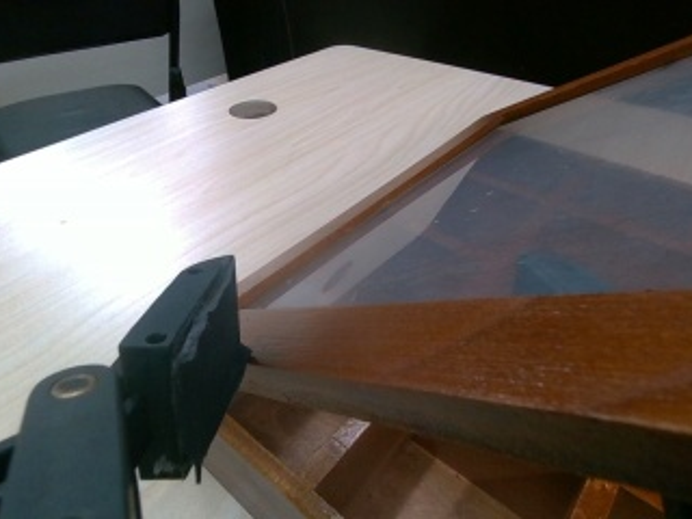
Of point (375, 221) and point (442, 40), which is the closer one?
point (375, 221)

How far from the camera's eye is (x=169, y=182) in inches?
14.25

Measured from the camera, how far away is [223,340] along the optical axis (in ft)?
0.290

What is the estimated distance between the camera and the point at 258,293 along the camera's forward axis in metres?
0.197

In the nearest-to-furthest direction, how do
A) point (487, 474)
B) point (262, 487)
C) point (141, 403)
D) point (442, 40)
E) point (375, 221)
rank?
point (141, 403) → point (262, 487) → point (487, 474) → point (375, 221) → point (442, 40)

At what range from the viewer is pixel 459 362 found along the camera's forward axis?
6.7 cm

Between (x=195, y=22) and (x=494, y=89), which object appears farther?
(x=195, y=22)

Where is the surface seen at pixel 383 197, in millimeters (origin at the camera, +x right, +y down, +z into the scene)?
(20, -33, 248)

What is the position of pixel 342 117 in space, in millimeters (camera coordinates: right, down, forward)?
(-4, -139, 460)

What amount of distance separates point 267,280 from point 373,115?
0.307 meters

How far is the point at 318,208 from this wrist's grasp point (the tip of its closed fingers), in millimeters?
227

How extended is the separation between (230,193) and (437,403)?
309 millimetres

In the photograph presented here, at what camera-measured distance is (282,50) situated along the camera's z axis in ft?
4.547

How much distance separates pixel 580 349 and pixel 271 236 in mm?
263

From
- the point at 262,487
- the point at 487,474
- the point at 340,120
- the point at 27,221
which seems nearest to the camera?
the point at 262,487

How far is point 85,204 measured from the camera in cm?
33.7

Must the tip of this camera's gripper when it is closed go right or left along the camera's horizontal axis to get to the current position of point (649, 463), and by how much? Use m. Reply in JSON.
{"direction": "right", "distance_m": 0.024}

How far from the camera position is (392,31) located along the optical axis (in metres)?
1.107

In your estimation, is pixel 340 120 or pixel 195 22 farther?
pixel 195 22

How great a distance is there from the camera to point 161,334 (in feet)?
0.243

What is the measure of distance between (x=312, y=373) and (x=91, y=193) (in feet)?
1.083

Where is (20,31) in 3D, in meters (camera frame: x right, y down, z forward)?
(-0.558, -0.391, 0.772)

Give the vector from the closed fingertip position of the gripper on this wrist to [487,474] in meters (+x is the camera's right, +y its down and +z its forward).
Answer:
(0.049, 0.078, 0.072)

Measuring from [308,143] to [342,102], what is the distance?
10.2cm

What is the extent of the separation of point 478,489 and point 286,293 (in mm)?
106

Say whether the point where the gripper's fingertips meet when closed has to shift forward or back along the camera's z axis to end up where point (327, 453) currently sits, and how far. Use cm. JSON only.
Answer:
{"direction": "forward", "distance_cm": 4.2}

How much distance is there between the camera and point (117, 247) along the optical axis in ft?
0.972
